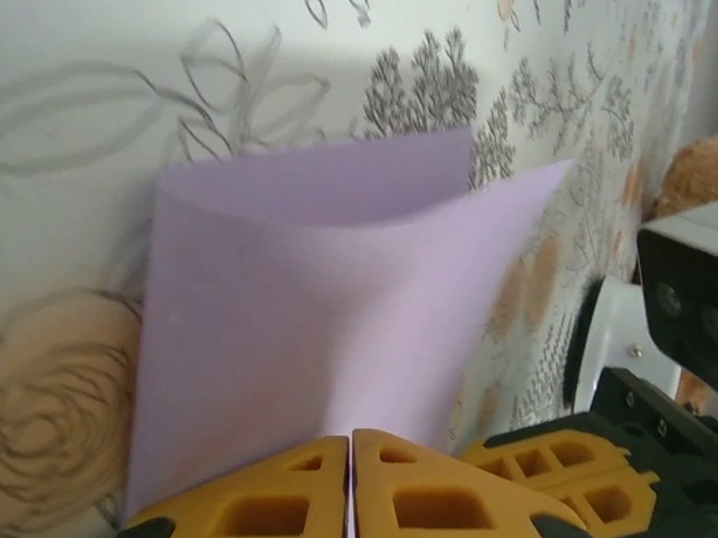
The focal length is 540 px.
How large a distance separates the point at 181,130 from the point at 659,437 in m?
0.165

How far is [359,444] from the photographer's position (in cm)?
8.4

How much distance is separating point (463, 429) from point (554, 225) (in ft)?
0.294

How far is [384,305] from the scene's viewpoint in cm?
10.4

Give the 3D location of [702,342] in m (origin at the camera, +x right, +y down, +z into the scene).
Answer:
(0.091, 0.019, 0.145)

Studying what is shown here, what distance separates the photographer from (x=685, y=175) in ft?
1.194

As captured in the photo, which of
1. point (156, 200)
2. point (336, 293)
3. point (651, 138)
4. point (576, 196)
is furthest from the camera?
point (651, 138)

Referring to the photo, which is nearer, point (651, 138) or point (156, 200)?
point (156, 200)

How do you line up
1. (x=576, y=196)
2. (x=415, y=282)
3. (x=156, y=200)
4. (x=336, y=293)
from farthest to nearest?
(x=576, y=196)
(x=415, y=282)
(x=336, y=293)
(x=156, y=200)

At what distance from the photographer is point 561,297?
247 mm

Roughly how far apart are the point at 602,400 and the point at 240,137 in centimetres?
16.9

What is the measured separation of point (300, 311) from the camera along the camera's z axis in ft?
0.269

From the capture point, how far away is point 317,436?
9.5 centimetres

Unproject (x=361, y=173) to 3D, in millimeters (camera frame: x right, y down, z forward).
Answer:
(0, -17, 93)

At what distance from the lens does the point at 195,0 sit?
5.8 cm

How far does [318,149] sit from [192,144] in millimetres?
24

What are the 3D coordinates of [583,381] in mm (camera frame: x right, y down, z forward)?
(117, 59, 287)

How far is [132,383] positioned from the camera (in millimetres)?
62

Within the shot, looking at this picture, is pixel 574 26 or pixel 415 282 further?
pixel 574 26

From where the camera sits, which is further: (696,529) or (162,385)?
(696,529)

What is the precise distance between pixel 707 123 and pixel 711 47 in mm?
88

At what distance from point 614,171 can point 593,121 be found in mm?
77

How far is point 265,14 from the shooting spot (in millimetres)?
67
